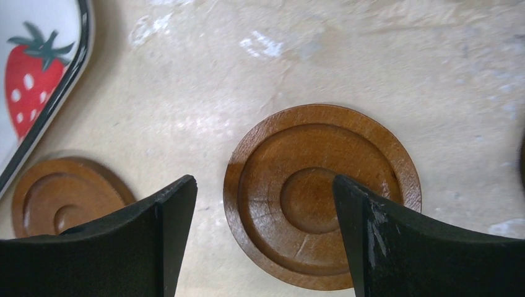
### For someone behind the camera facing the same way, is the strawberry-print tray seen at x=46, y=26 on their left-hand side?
yes

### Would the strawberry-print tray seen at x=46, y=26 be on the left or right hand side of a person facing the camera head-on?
right

